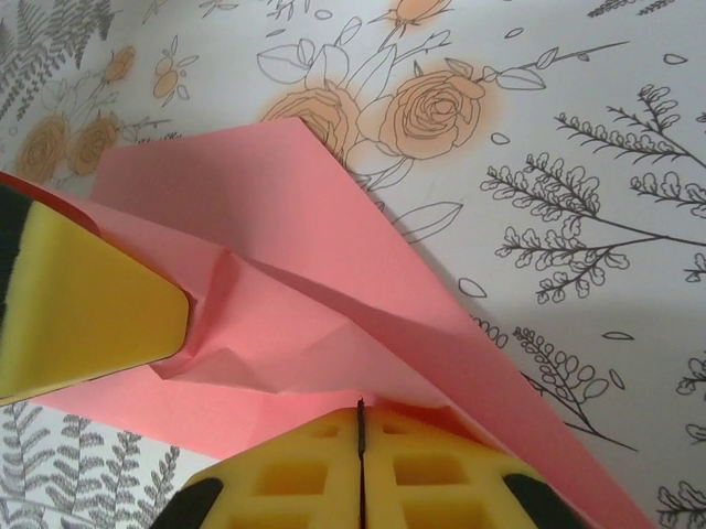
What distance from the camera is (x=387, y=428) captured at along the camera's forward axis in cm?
8.0

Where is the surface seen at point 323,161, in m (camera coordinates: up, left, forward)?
(0.029, 0.009, 0.121)

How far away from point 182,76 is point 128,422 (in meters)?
0.13

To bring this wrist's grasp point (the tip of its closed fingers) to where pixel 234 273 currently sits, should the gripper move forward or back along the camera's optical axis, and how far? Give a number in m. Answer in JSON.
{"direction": "forward", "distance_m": 0.022}

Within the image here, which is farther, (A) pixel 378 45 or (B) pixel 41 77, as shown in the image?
(B) pixel 41 77

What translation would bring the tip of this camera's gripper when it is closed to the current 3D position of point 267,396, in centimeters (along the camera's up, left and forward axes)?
(0.4, 2.3, 1.1)

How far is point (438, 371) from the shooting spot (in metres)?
0.09

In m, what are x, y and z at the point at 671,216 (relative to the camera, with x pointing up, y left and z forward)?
(0.009, -0.061, 0.083)

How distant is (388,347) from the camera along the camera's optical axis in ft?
0.31

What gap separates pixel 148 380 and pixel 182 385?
1.3cm

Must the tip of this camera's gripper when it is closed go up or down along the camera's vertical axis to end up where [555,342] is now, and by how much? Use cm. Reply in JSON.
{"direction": "up", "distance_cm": 2.0}

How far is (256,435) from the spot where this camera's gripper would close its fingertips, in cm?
2.8

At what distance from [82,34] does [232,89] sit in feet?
0.41

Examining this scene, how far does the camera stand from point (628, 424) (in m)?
0.08

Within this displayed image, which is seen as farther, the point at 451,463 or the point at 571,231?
the point at 571,231

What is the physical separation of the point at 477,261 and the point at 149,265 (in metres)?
0.08

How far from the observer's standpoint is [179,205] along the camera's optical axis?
0.473 feet

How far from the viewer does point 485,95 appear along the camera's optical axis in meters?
0.11

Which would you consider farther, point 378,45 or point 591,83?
point 378,45

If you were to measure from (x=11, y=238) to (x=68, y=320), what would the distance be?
1.7cm

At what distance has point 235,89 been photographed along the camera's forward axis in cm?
15.0

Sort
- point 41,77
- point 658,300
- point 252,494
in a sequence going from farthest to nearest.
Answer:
point 41,77, point 658,300, point 252,494

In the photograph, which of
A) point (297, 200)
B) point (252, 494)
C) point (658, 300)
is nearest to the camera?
point (252, 494)

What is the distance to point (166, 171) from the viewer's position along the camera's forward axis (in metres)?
0.15

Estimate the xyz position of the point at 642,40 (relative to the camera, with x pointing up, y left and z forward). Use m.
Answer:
(0.050, -0.063, 0.094)

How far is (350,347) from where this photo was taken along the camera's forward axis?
9.6cm

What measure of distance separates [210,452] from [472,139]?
0.10 metres
